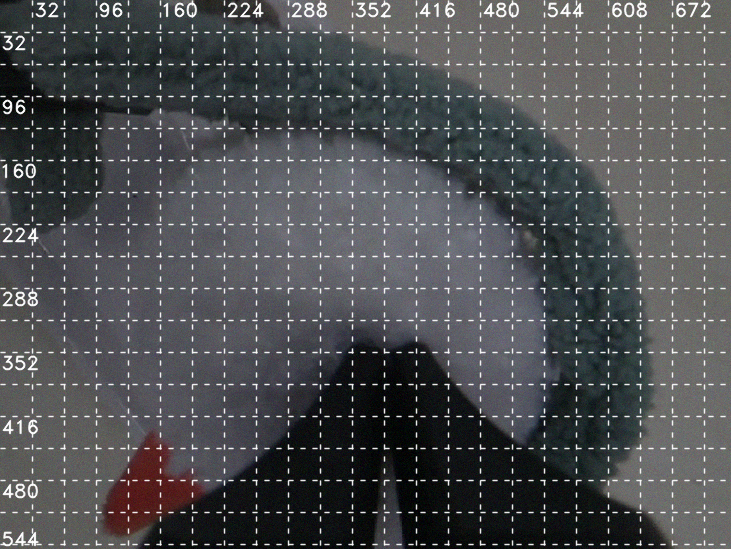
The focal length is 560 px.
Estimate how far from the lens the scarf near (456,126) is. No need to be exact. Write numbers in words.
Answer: ten centimetres
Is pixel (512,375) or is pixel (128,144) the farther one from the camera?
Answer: pixel (128,144)
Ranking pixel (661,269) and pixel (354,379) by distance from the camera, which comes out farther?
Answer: pixel (661,269)
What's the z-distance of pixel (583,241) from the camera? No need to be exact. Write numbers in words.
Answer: eleven centimetres
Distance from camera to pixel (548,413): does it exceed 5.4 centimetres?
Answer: yes
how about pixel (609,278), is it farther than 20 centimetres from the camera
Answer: no
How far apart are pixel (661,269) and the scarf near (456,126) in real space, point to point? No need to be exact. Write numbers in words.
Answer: twenty-one centimetres
